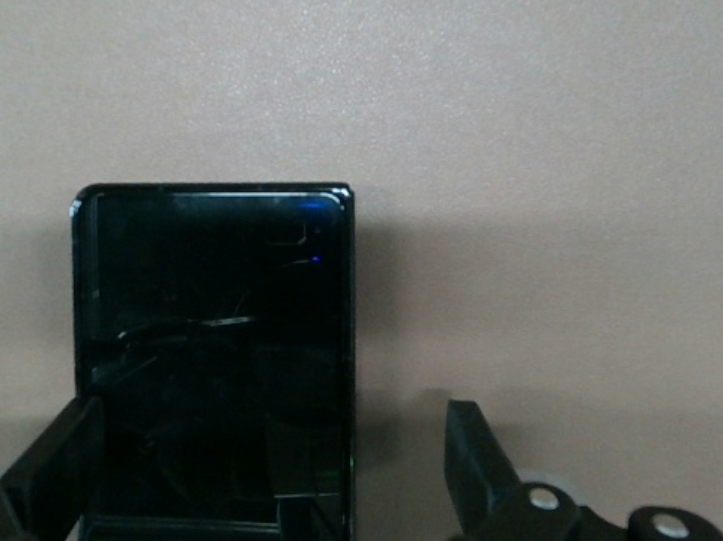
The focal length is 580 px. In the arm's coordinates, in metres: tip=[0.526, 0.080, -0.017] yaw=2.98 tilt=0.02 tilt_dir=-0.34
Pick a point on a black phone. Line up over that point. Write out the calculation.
Black phone: pixel (215, 287)
Spot straight below the gripper: (276, 413)
Error right in the picture ≈ -0.012 m
Error up in the picture ≈ 0.042 m
Picture right, in the arm's axes = (cos(yaw), sin(yaw)) = (cos(2.98), sin(2.98)) = (-0.987, 0.161)
Picture up, in the arm's axes = (-sin(yaw), cos(yaw)) = (-0.161, -0.987)
Move = error right × picture right + error up × picture up = -0.012 × (-0.987, 0.161) + 0.042 × (-0.161, -0.987) = (0.005, -0.043) m
New position = tip + move = (0.526, 0.080) + (0.005, -0.043) = (0.531, 0.037) m
Length of the move = √(0.005² + (-0.043)²) = 0.043 m
Already lined up (within 0.02 m)? 0.043 ≥ 0.02, so no
